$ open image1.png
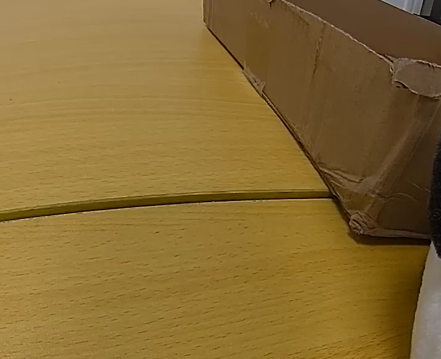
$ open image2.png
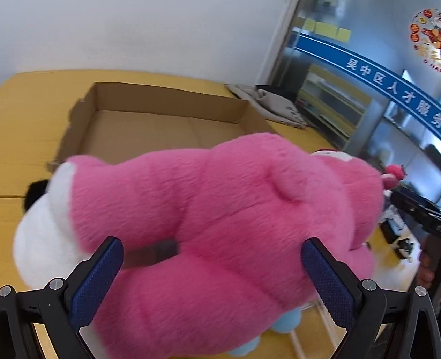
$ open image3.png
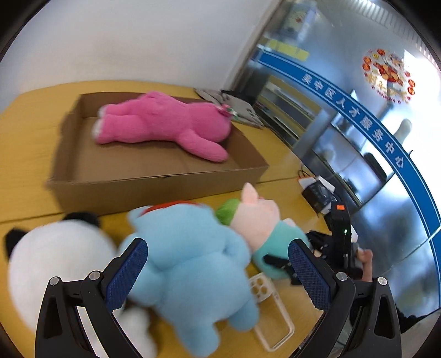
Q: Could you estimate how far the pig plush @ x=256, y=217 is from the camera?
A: Around 10.9 in.
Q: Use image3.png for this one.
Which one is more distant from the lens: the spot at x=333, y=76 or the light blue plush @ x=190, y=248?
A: The spot at x=333, y=76.
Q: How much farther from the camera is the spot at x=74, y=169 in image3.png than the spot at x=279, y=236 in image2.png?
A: 5.2 in.
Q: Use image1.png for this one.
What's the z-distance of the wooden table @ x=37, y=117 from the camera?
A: Around 8.5 in.
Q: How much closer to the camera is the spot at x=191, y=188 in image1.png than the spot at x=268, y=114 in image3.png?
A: 29.2 in.
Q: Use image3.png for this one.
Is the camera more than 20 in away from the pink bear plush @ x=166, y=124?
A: No.
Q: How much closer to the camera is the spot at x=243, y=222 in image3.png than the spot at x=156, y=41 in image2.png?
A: 20.1 in.
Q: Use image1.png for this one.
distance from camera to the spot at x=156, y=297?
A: Around 5.1 in.
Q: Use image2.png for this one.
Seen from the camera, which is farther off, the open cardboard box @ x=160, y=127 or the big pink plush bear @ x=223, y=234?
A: The open cardboard box.
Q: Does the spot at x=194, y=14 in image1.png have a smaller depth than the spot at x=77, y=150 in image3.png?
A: No.
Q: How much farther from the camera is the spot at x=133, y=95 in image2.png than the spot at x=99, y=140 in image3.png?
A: 7.5 in.
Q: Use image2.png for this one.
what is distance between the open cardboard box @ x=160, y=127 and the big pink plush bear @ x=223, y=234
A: Around 17.1 in.
